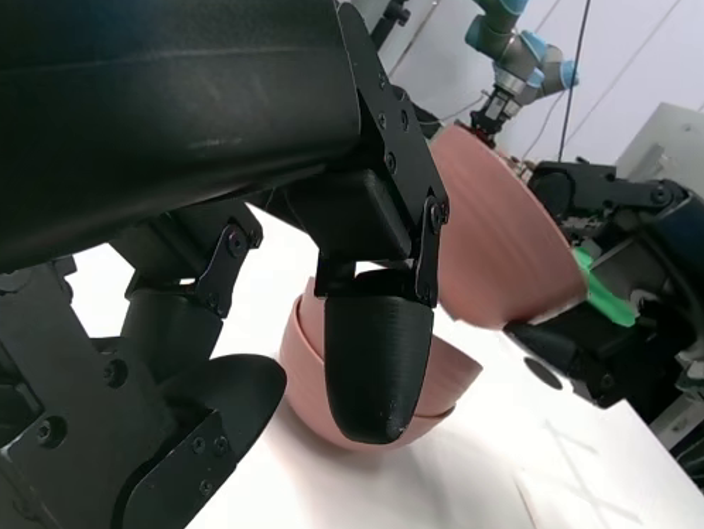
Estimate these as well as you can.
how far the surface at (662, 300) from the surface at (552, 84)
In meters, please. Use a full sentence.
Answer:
The straight-line distance between the surface at (662, 300) and the surface at (552, 84) is 1.422 m.
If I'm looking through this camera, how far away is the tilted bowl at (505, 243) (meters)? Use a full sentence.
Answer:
In this image, the depth of the tilted bowl at (505, 243) is roughly 0.261 m.
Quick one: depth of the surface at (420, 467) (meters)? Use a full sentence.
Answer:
In camera coordinates, the surface at (420, 467) has a depth of 0.365 m.
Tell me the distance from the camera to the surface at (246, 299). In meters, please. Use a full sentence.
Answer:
In camera coordinates, the surface at (246, 299) has a depth of 0.433 m.
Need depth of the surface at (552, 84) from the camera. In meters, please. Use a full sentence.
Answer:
In this image, the depth of the surface at (552, 84) is roughly 1.537 m.
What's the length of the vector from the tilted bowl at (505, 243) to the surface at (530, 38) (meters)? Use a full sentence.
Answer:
Between the tilted bowl at (505, 243) and the surface at (530, 38), the distance is 1.237 m.
